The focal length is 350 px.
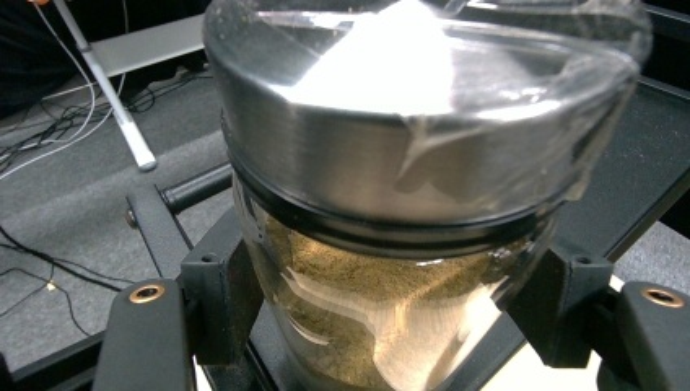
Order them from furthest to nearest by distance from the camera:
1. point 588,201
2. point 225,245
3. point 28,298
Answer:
1. point 28,298
2. point 588,201
3. point 225,245

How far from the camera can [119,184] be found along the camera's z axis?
4.876ft

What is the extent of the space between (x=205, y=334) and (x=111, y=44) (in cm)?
189.3

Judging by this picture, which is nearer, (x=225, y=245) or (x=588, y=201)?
(x=225, y=245)

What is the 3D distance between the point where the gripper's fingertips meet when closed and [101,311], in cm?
131.1

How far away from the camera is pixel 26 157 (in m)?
1.60

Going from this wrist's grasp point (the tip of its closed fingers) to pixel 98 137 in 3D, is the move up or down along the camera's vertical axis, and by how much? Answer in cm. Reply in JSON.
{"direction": "up", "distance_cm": 28.4}

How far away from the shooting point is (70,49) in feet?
5.17

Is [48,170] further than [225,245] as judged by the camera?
Yes

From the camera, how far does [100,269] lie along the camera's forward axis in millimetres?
1208

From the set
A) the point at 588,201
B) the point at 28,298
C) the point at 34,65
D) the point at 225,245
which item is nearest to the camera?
the point at 225,245

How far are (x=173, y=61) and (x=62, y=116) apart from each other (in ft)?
2.03

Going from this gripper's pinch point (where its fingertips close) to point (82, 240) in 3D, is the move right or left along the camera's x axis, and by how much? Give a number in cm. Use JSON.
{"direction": "left", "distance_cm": 97.6}

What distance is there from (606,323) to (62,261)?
157.4 cm

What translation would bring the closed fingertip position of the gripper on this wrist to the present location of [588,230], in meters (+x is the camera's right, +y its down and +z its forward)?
(0.126, 0.013, 0.082)

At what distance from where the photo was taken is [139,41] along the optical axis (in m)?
1.59

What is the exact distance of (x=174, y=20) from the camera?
5.488ft

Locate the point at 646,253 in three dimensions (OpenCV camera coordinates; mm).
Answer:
(993, 191, 1142)

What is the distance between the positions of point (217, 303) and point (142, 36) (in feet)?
6.27

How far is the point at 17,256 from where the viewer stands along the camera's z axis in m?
1.25

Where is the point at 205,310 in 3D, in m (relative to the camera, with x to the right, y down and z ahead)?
(-0.029, 0.024, 0.073)

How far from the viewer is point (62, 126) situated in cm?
172.9

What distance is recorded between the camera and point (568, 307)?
0.07 m

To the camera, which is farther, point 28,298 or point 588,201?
point 28,298

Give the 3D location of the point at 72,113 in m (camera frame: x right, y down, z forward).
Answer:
(-1.374, -0.414, 1.773)

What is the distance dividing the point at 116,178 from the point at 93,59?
521 mm
